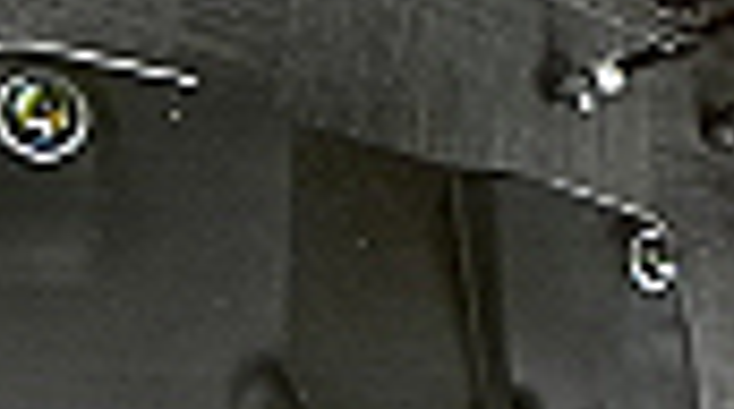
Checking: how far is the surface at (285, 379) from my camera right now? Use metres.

0.491

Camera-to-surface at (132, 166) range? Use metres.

0.481

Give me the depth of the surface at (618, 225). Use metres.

0.715

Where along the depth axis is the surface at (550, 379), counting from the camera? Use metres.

0.613

